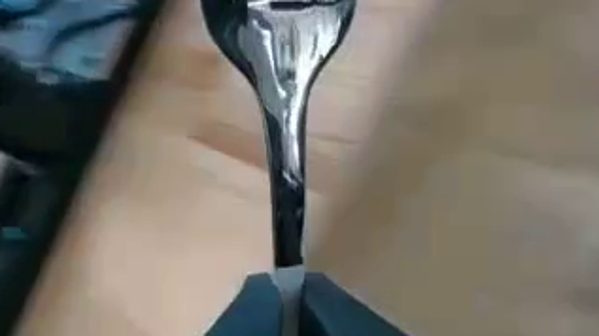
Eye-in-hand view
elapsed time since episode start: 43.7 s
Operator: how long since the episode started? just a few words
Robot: 43.7 s
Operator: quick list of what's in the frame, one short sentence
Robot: A shiny metal utensil, dark gripper fingers, a light wood surface, and some blurry dark stuff on the left.
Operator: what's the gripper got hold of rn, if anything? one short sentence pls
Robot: It's holding a shiny metal utensil by the handle.
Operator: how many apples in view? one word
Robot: Zero
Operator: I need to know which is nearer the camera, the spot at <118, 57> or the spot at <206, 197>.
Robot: The spot at <206, 197>.
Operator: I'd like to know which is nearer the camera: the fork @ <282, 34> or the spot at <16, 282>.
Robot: The fork @ <282, 34>.
